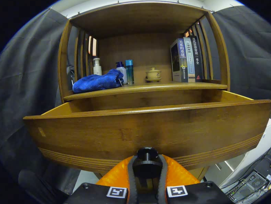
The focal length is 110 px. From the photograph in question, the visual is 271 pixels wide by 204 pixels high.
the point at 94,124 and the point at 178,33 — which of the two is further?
the point at 178,33

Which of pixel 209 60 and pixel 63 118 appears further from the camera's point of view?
pixel 209 60

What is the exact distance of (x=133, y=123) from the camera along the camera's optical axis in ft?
0.419

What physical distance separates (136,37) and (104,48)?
0.218 m

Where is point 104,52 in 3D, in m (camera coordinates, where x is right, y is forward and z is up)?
(-0.205, 0.653, 0.369)

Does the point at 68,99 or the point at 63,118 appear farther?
the point at 68,99

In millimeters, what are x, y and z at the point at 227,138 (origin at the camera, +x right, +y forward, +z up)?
(145, 124, -62)

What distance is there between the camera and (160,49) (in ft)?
2.044

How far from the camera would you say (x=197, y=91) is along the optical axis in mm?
424

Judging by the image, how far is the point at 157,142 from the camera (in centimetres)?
13.2

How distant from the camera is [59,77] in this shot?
320mm

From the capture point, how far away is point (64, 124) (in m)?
0.138

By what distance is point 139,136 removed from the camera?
0.131 meters

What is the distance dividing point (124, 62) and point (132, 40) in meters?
0.181

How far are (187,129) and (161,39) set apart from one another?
2.313ft

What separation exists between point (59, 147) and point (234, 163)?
2.344ft

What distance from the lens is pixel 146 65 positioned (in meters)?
0.656
